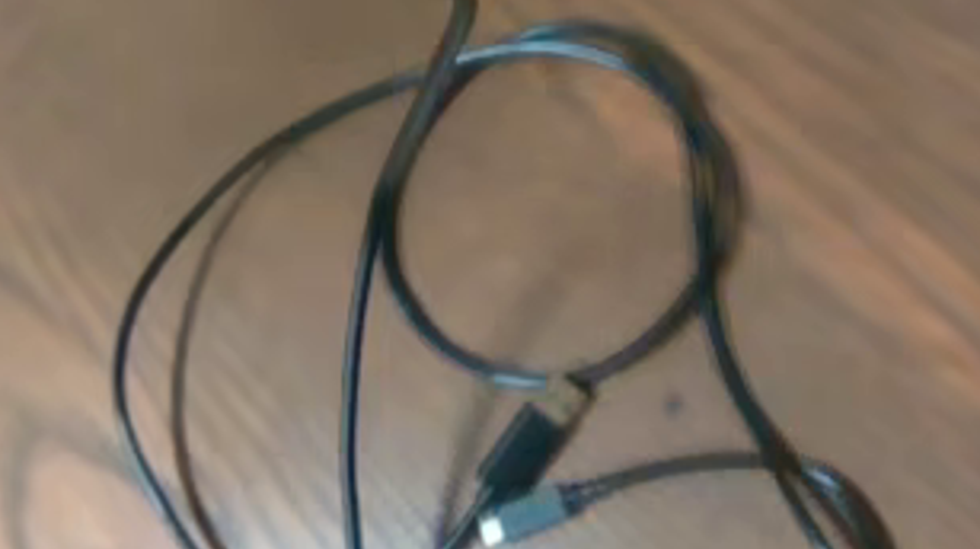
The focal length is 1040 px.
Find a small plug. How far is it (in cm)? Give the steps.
Pixel: (541, 509)
Opposite edges: (478, 534), (570, 497)
Size in pixels = √((570 - 478)² + (534 - 497)²) = 99 px
Real size ≈ 3.0 cm
Depth = focal length × real size / size in pixels = 1040 × 3.0 / 99 = 31.5 cm
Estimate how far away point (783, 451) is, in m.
0.29
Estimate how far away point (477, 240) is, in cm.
34.8
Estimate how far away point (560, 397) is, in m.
0.32
